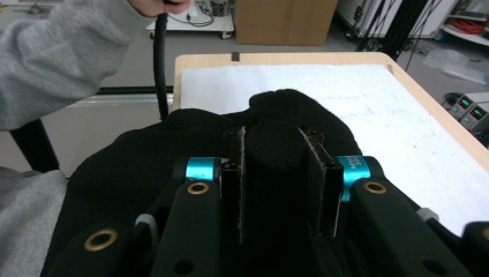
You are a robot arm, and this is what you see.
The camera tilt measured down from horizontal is 46 degrees.
